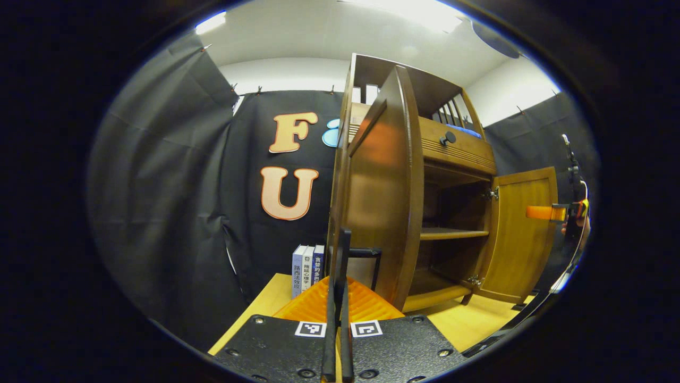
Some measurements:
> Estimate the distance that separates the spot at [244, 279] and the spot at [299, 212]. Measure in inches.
20.2
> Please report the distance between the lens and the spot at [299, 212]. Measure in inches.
26.7
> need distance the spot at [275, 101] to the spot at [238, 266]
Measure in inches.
37.5
